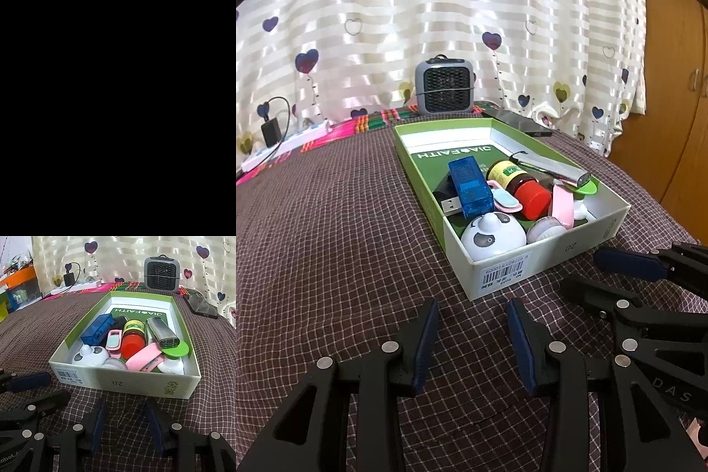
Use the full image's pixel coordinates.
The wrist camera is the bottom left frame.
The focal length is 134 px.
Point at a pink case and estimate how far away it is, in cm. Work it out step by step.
Position in the image: (145, 357)
Endpoints: (139, 351), (152, 369)
Span in pixels = √((152 - 139)² + (369 - 351)²) = 22 px
Actual span ≈ 2.3 cm
Distance from the camera = focal length · actual span / span in pixels = 134 · 2.3 / 22 = 14.0 cm
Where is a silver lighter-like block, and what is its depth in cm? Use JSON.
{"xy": [162, 333], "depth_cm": 13.4}
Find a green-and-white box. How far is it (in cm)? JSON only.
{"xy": [126, 379], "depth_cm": 11.5}
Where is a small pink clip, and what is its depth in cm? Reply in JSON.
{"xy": [114, 341], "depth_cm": 15.8}
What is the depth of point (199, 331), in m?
0.208
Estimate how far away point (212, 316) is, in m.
0.261
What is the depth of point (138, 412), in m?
0.119
